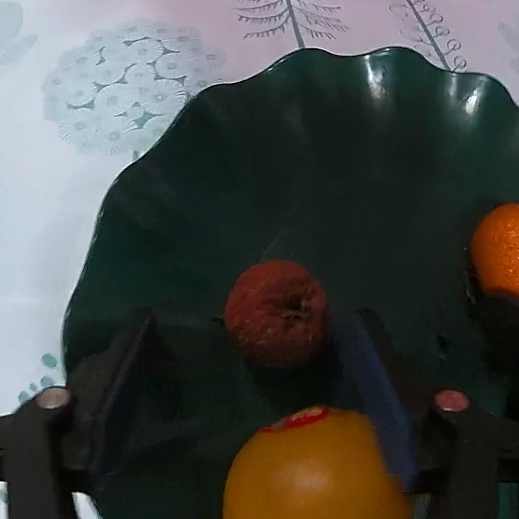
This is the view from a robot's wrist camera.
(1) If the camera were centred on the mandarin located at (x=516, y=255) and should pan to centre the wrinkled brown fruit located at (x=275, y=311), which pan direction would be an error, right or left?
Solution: Right.
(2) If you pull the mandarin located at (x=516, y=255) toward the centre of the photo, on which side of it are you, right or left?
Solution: Left.
